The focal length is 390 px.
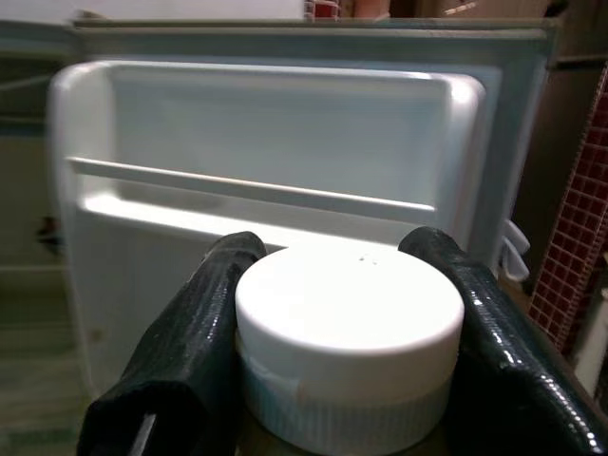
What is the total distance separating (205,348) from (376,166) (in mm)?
284

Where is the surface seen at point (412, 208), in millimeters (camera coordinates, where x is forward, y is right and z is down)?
(270, 77, -10)

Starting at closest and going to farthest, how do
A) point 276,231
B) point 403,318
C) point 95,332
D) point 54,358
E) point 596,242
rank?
1. point 403,318
2. point 276,231
3. point 95,332
4. point 54,358
5. point 596,242

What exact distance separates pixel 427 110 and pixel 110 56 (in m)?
0.324

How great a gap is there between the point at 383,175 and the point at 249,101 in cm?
14.2

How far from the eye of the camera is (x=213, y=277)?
0.234ft

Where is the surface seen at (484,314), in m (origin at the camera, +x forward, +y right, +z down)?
(0.063, 0.030, 0.015)

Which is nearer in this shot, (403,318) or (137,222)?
(403,318)

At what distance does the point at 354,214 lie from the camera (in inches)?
11.47

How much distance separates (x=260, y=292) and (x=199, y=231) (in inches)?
10.93

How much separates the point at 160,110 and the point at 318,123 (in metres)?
0.168

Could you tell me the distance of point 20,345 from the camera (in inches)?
32.97

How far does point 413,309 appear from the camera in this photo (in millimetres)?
60

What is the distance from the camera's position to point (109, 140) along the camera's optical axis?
394 millimetres

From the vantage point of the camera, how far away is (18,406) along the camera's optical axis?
815 mm

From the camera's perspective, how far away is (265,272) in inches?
2.77

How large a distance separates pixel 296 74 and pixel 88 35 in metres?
0.236

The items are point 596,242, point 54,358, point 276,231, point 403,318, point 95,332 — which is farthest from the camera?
point 596,242

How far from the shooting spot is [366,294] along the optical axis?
64 millimetres

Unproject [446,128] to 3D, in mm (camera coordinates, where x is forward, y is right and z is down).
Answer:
(255, 95, -63)

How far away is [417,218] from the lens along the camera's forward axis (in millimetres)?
272

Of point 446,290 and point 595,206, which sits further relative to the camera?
point 595,206

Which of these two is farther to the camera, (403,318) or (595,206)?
(595,206)
